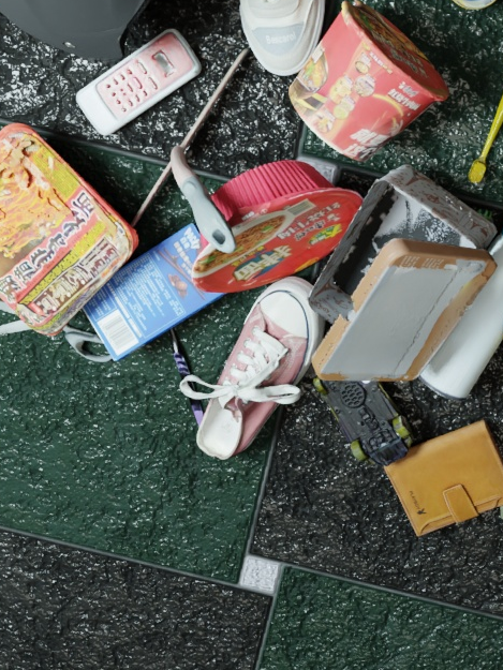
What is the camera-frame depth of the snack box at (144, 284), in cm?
108.9
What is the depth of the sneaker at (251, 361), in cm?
108.7
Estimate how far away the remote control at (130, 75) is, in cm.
104.3
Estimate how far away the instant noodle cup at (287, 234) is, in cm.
101.5
